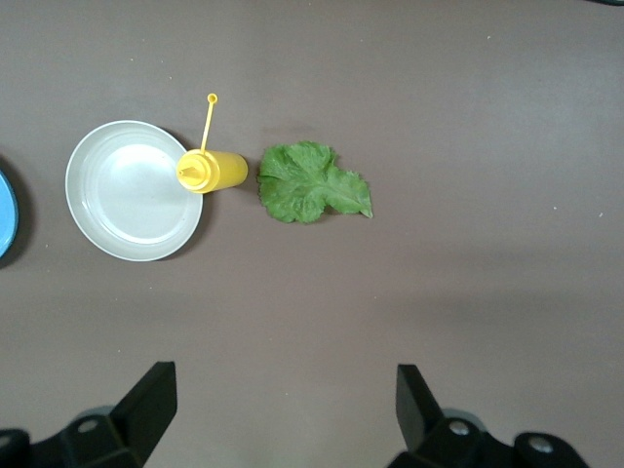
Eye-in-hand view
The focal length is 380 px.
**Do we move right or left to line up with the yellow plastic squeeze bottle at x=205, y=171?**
Left

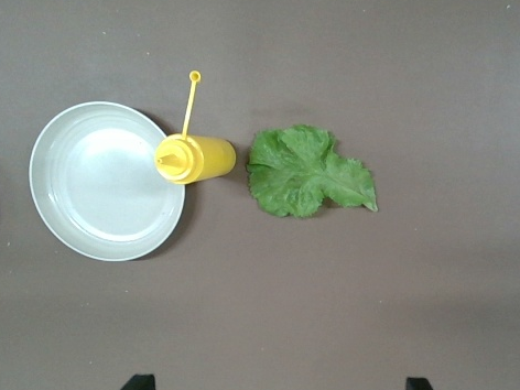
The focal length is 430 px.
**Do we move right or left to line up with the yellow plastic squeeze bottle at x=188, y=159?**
Left

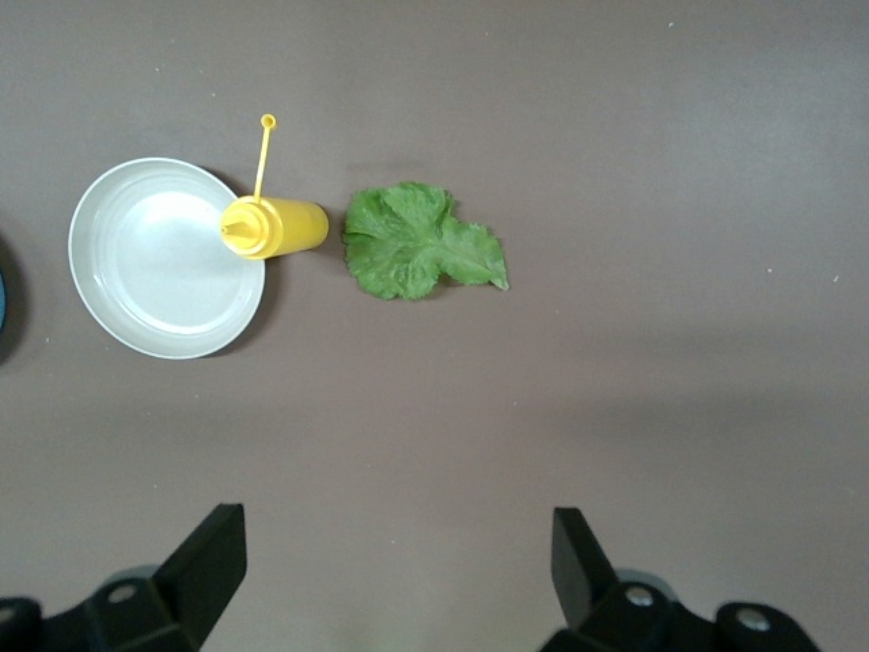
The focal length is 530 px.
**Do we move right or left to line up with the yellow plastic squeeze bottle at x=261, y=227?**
Left

